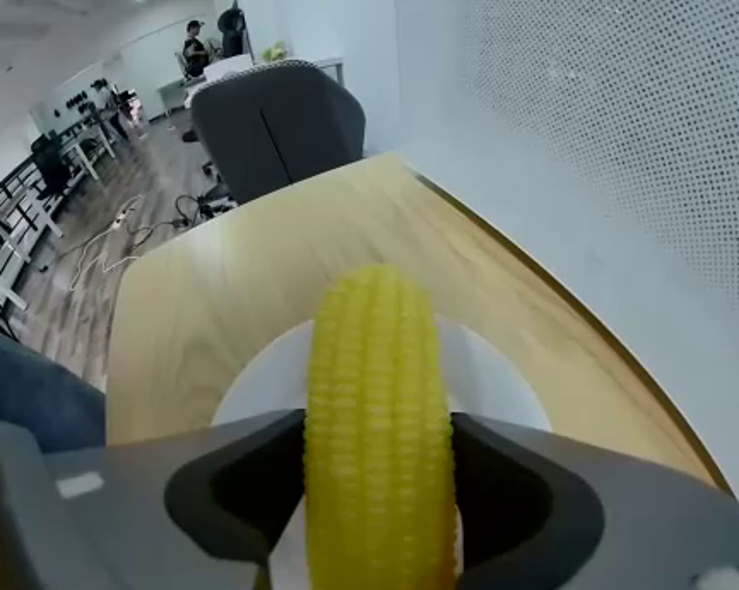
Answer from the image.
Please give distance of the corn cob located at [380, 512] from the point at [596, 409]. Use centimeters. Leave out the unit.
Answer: 11.1
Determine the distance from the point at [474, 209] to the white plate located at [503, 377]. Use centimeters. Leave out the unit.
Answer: 11.2
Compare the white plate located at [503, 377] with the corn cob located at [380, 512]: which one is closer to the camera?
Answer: corn cob
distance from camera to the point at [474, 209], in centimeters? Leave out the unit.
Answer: 16.3
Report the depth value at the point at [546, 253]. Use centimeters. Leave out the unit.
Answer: 12.4
